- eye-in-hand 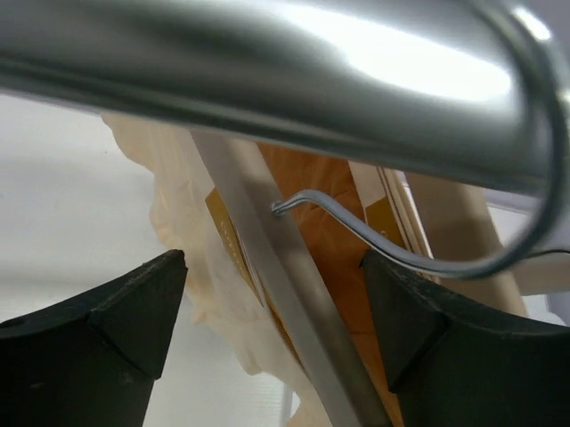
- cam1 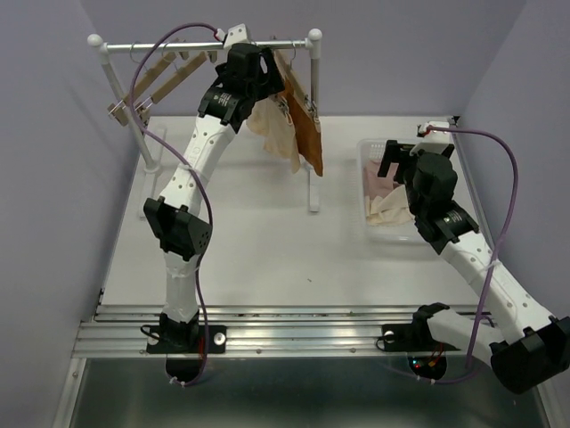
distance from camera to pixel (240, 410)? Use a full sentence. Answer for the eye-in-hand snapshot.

The camera is separated from pixel (240, 410) by 43.5cm.

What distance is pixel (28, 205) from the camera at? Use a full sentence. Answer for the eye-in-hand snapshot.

The camera is separated from pixel (28, 205) by 41.8cm.

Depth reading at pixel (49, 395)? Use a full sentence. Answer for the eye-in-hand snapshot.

In camera coordinates, pixel (49, 395) has a depth of 6.5cm.

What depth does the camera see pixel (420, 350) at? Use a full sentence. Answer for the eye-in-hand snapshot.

The z-distance from the camera to pixel (420, 350) is 8.8cm.

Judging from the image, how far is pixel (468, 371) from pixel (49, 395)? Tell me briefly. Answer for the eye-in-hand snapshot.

Straight-line distance, pixel (468, 371) to pixel (49, 395): 7.9cm.

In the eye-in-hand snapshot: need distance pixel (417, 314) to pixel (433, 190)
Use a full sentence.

The direct distance between pixel (417, 314) and pixel (433, 190) works out to 7.1cm.

